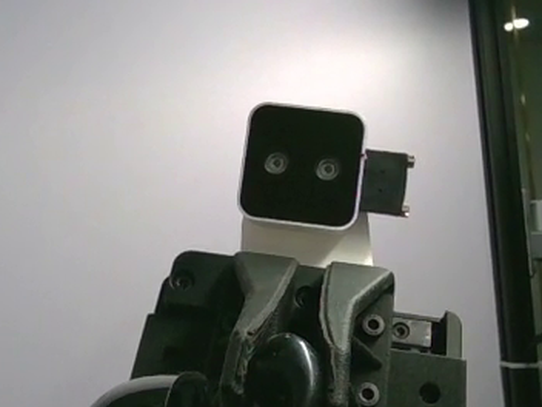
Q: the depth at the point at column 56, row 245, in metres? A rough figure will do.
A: ~0.69m
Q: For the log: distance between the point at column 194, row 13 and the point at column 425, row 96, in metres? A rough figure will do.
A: ~0.28m
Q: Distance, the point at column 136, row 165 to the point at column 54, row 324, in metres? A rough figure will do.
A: ~0.18m
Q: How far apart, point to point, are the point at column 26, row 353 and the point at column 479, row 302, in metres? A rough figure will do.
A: ~0.48m
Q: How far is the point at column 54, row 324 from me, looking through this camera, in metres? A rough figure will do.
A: ~0.68m
